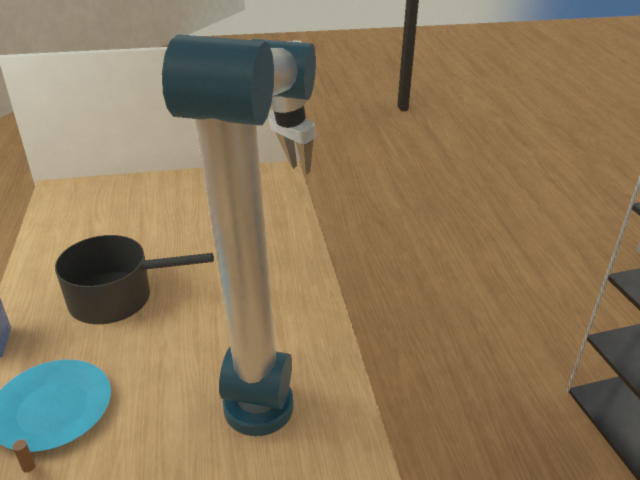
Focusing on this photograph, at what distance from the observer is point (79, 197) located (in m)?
1.94

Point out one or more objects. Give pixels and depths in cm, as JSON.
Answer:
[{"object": "pot", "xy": [106, 268], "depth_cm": 162.7}, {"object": "cylinder", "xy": [24, 455], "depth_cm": 114.2}]

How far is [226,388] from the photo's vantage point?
1.20 meters

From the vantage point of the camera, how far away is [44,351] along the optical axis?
55.66 inches

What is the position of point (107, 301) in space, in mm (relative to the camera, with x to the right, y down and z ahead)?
(-478, 138, 1450)

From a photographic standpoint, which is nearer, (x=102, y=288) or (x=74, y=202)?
(x=102, y=288)

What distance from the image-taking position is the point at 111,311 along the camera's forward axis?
147.0 centimetres

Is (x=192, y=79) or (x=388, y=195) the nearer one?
(x=192, y=79)

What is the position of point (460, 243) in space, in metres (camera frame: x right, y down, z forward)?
(0.635, 0.016, 2.911)

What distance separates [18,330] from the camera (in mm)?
1467

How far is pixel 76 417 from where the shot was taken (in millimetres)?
1264

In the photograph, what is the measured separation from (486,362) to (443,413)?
0.982 ft

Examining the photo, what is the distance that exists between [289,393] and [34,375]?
536mm

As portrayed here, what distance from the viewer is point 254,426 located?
47.87 inches

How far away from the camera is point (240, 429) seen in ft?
4.04

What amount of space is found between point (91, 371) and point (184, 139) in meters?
0.90

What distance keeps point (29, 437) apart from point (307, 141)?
30.69 inches

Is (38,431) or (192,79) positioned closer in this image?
(192,79)
